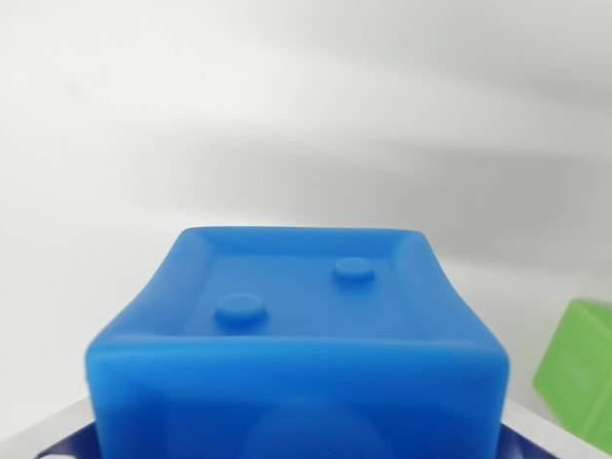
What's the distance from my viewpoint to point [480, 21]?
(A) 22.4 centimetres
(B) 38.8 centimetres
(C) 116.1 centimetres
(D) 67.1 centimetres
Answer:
A
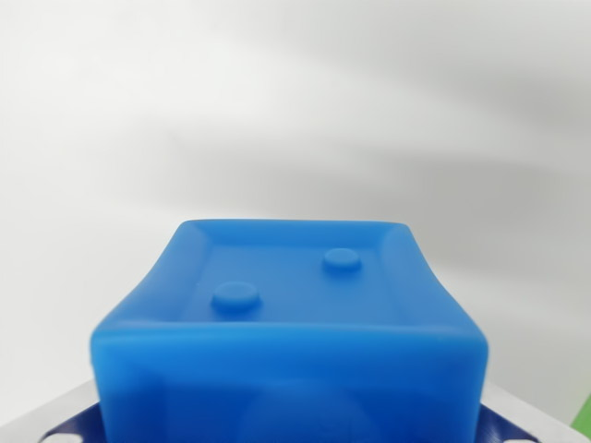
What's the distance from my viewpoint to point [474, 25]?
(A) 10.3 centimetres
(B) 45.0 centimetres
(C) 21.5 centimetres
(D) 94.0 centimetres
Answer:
C
